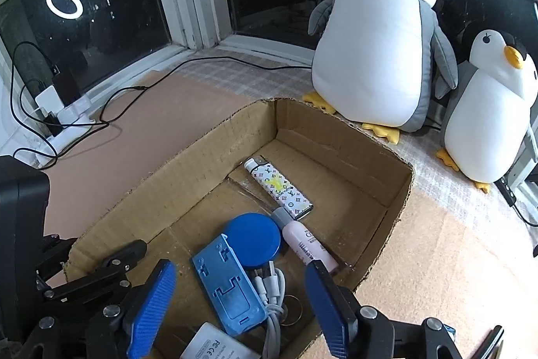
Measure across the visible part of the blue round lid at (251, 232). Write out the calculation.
Real span ≈ 4.8 cm
Endpoints: (240, 214), (268, 261)
Span in the image = √((268 - 240)² + (261 - 214)²) = 55 px
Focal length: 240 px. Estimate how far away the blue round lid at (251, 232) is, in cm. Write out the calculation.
Distance from the camera = focal length · real span / span in the image = 240 · 4.8 / 55 = 20.9 cm
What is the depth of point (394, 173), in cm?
18.1
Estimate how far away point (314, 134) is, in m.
0.24
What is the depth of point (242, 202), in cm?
23.8
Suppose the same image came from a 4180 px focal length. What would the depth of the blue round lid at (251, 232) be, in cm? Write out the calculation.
Distance from the camera = focal length · real span / span in the image = 4180 · 4.8 / 55 = 364.8 cm
